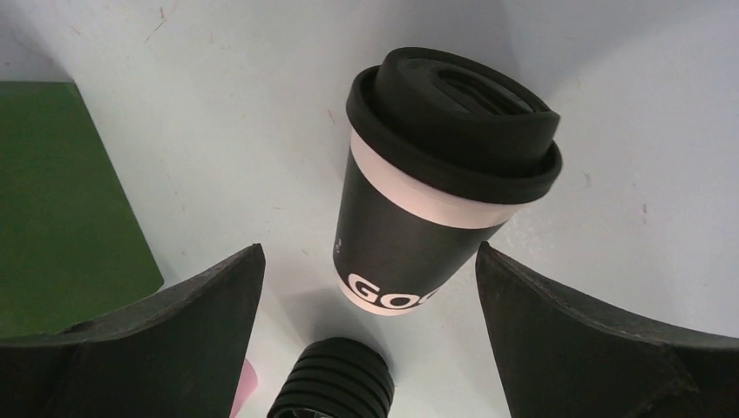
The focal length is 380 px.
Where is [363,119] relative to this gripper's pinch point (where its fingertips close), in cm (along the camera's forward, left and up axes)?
(-2.2, 0.1, 4.7)

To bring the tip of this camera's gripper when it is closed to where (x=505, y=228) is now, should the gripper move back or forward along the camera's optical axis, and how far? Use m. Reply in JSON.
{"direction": "forward", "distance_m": 0.072}

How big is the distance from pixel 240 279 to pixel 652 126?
0.185m

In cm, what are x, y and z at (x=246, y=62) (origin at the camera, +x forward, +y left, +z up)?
(22.9, 7.8, 9.0)

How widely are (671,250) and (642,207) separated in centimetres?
3.0

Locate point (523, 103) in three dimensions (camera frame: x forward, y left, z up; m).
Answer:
(0.170, -0.068, 0.048)

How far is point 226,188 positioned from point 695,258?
0.301 m

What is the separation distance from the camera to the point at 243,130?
0.843ft

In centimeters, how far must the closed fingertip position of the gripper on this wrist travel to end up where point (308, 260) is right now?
16.0

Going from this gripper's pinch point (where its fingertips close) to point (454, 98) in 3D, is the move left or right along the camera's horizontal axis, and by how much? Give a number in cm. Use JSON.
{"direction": "right", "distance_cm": 3.0}

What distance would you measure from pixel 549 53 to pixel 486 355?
0.697ft

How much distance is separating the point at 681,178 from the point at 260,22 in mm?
232

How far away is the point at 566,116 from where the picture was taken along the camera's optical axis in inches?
7.07

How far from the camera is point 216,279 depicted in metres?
0.103

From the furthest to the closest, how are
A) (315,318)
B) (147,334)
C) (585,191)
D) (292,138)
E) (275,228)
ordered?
(315,318), (275,228), (292,138), (585,191), (147,334)

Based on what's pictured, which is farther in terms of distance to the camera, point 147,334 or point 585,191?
point 585,191

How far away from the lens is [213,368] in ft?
0.330

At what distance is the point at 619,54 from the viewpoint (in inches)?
6.28

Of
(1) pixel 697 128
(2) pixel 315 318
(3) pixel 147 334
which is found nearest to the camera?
(3) pixel 147 334

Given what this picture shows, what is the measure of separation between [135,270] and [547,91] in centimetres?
38.3

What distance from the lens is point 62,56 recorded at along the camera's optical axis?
0.940 feet

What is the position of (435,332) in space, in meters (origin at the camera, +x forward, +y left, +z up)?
(0.288, -0.048, -0.095)

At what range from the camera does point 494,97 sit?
157 millimetres

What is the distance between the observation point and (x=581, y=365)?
0.074 m

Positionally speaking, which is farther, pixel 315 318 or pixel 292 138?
pixel 315 318

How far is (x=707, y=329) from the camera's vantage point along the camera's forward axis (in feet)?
0.681

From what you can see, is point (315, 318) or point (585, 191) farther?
point (315, 318)
